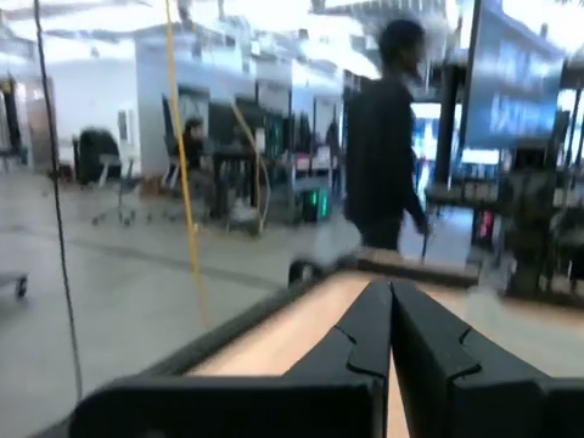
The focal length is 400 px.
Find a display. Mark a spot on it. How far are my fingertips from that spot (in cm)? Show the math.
Where the fingertips would meet: at (387, 291), depth ≈ 11.0 cm
Display: at (516, 62), depth ≈ 125.6 cm
Ahead = object depth - fingertip depth = 125.6 - 11.0 = 114.6 cm
Right of the fingertips ≈ 52.1 cm
Down from the fingertips ≈ -53.3 cm
Straight-line distance = √(ahead² + right² + down²) = √(114.6² + 52.1² + (-53.3)²) = 136.7 cm
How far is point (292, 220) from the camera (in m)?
4.68
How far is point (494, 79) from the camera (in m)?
1.17
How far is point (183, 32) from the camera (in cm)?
468.1
